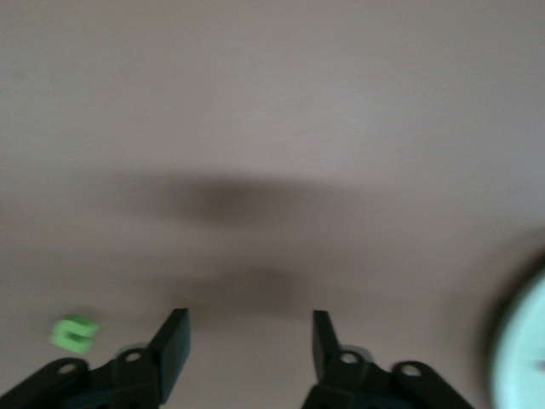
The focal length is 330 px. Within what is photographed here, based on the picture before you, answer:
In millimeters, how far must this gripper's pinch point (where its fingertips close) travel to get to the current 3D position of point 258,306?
80

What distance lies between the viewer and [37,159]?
0.23 metres

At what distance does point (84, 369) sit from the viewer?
0.347ft

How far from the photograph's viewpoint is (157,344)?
123 mm

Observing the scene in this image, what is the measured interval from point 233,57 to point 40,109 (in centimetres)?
13.7

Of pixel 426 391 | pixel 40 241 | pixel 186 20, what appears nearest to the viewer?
pixel 426 391

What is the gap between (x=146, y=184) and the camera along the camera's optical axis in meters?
0.23

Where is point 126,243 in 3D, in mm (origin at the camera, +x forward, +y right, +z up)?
(237, -107, -27)

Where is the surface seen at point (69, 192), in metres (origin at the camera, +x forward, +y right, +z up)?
(0.231, -0.145, 0.009)

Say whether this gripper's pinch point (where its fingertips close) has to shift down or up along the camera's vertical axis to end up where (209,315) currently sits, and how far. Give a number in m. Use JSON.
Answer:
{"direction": "down", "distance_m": 0.022}

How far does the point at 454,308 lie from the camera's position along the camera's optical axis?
242mm

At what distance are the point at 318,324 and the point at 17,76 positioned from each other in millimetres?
249

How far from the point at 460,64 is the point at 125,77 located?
22.5cm

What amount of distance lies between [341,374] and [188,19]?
0.22m

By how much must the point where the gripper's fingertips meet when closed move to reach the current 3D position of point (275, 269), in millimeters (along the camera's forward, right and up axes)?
(75, 11, 14)

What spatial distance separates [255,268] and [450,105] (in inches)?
6.95

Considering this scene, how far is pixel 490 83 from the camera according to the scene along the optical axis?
0.725 feet

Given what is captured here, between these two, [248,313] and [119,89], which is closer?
[119,89]

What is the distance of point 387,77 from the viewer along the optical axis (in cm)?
22.1

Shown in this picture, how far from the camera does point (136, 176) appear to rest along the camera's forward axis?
0.754ft

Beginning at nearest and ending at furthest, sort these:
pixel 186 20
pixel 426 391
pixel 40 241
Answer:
pixel 426 391
pixel 186 20
pixel 40 241

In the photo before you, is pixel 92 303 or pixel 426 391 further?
pixel 92 303

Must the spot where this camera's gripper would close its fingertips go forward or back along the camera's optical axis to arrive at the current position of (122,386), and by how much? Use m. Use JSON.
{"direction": "back", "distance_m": 0.066}

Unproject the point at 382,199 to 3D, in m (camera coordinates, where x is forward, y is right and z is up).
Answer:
(0.232, 0.076, 0.004)

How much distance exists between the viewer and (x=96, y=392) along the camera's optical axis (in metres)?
0.10

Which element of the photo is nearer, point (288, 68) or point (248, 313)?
point (288, 68)

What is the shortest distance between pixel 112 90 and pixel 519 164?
28.5cm
